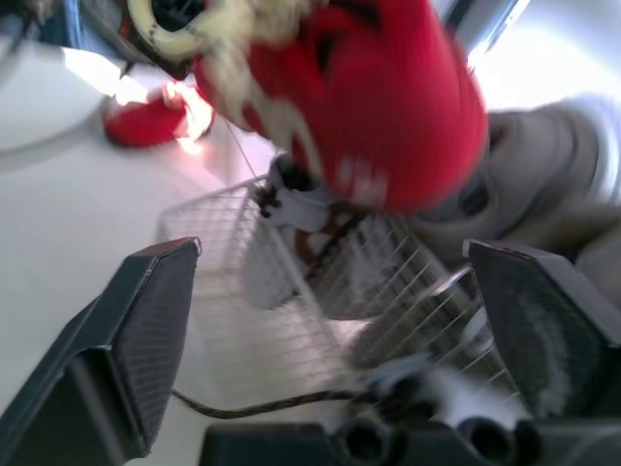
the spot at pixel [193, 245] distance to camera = 100 millimeters.
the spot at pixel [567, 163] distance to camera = 192 millimeters.
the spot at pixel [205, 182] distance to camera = 497 millimeters.
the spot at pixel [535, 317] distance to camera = 74 millimeters.
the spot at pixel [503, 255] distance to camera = 86 millimeters.
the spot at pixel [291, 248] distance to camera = 279 millimeters.
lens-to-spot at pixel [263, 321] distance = 387 millimeters.
